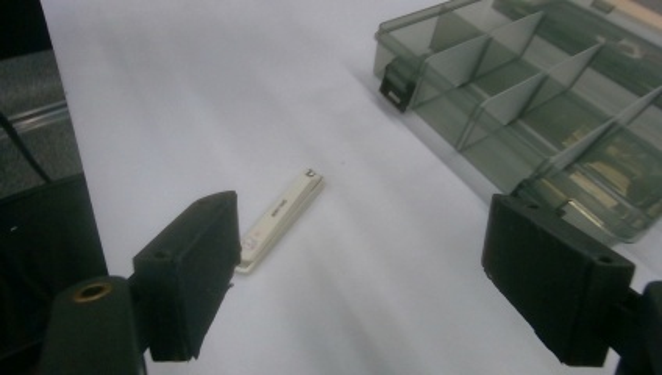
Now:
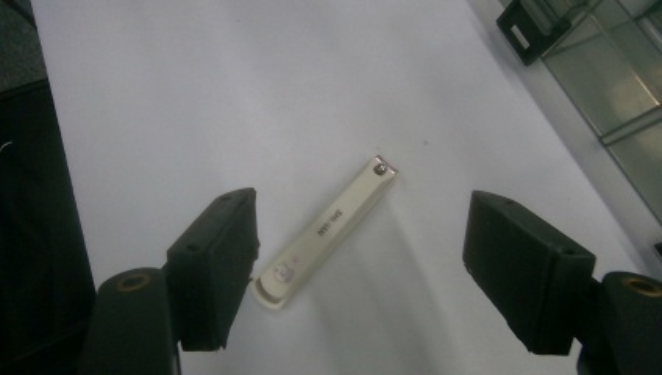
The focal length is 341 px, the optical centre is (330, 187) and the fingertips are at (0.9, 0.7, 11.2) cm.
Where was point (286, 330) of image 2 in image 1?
[254, 289]
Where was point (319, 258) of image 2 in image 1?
[274, 232]
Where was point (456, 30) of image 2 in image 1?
[355, 98]
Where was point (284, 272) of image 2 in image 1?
[250, 243]
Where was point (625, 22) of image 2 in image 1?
[452, 88]
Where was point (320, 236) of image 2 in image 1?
[273, 217]
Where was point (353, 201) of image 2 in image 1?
[293, 193]
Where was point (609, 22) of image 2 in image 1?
[442, 87]
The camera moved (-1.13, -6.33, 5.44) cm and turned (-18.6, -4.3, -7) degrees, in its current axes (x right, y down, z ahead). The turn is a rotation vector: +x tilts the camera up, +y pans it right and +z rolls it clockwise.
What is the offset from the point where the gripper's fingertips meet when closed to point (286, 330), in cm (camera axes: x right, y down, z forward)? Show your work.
Match in image 1: (254, 289)
Lens distortion: small
Corrected for the turn = (254, 289) rotated by (18.6, 4.3, 7) degrees = (278, 167)
Shift in y = 167 − 330 = -163 px
Pixels from centre = 167 − 187 = -20 px
Depth = (focal length × move down − pixels from centre × move ahead) ÷ shift = (341 × (-6.33) − (-20) × 5.44) ÷ (-163) = (-2158.53 − (-108.8)) ÷ (-163) = -2049.73 ÷ (-163) = 12.6 cm
Right of the camera = (x − centre x) × depth ÷ focal length = (286 − 330) × 12.6 ÷ 341 = -1.6 cm
Down from the camera = (y − centre y) × depth ÷ focal length = (330 − 187) × 12.6 ÷ 341 = 5.3 cm
Offset = (right, down, depth) − fingertips = (-1.6, 5.3, 12.6) − (0.9, 0.7, 11.2) = (-2.5, 4.6, 1.4) cm
Is that point where the fingertips would close? no
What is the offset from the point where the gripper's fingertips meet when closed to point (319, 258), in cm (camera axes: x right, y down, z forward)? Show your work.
Match in image 1: (274, 232)
Lens distortion: small
Corrected for the turn = (274, 232) rotated by (18.6, 4.3, 7) degrees = (301, 115)
Shift in y = 115 − 258 = -143 px
Pixels from centre = 115 − 187 = -72 px
Depth = (focal length × move down − pixels from centre × move ahead) ÷ shift = (341 × (-6.33) − (-72) × 5.44) ÷ (-143) = (-2158.53 − (-391.68)) ÷ (-143) = -1766.85 ÷ (-143) = 12.4 cm
Right of the camera = (x − centre x) × depth ÷ focal length = (319 − 330) × 12.4 ÷ 341 = -0.4 cm
Down from the camera = (y − centre y) × depth ÷ focal length = (258 − 187) × 12.4 ÷ 341 = 2.6 cm
Offset = (right, down, depth) − fingertips = (-0.4, 2.6, 12.4) − (0.9, 0.7, 11.2) = (-1.3, 1.9, 1.2) cm
Is that point where the fingertips would close? no
